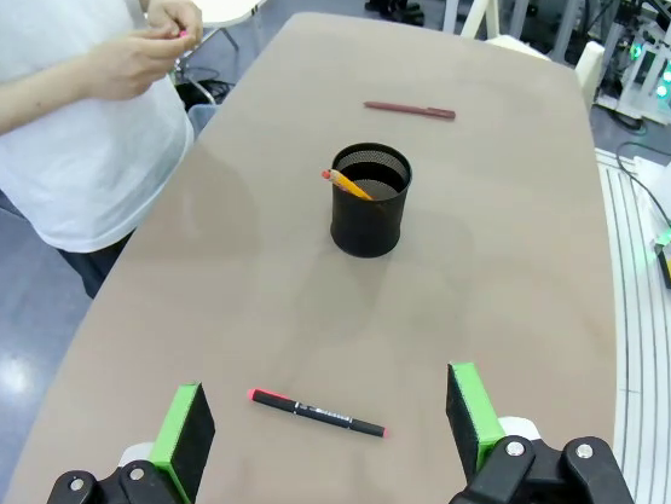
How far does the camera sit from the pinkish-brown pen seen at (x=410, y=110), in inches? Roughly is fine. 25 in
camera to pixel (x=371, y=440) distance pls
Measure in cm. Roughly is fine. 38 cm
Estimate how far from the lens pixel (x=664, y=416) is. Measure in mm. 503 mm
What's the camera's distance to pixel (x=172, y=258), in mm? 498 mm
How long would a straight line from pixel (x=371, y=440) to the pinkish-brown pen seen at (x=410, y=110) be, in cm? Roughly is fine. 48 cm
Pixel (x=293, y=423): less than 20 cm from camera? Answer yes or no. No
